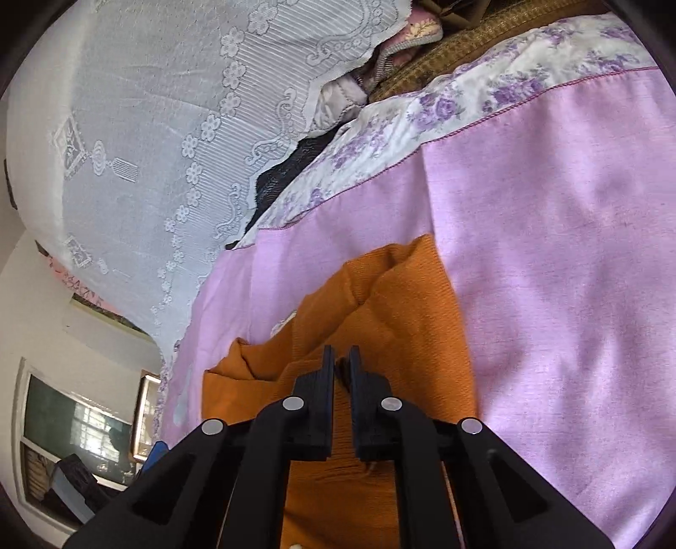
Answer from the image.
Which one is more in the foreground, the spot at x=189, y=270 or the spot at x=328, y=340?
The spot at x=328, y=340.
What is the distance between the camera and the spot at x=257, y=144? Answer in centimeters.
39.2cm.
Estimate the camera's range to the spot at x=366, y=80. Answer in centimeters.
29.5cm.
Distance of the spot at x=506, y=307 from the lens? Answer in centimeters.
10.6cm.
